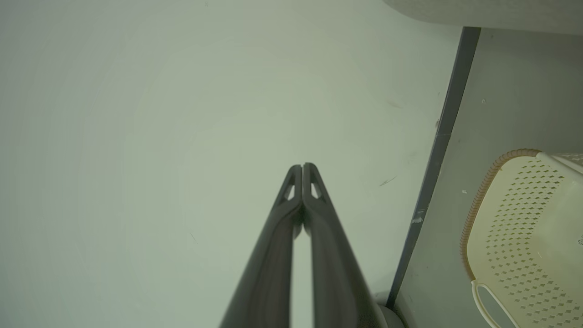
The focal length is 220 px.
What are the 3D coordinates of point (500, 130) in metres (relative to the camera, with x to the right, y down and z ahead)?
(0.435, -0.070, 0.459)

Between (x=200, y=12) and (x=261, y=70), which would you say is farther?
(x=261, y=70)

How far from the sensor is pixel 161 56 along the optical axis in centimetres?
43.4

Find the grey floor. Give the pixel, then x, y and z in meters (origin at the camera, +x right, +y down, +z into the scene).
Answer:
[501,91], at (0.424, -0.146, 0.445)

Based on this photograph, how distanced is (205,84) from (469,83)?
0.601 metres

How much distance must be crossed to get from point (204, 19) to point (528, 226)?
699 millimetres

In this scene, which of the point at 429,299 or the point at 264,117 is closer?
the point at 264,117

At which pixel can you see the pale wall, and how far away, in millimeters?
[159,114], 496 millimeters

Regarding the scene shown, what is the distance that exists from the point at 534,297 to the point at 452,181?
0.322 metres

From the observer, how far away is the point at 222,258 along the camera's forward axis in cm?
80.1

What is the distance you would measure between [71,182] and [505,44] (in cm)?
102.9

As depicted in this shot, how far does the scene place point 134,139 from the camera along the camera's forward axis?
51.9 centimetres

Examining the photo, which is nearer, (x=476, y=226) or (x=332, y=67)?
(x=476, y=226)

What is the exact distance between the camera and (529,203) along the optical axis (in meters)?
0.364

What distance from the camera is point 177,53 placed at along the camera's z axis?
1.431 ft

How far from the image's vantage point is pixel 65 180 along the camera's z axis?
21.62 inches

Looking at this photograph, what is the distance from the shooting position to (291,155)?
23.62 inches

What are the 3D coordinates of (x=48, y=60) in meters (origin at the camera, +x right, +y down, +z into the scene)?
(-0.467, -0.197, 0.403)

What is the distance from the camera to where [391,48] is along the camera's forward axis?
18.55 inches
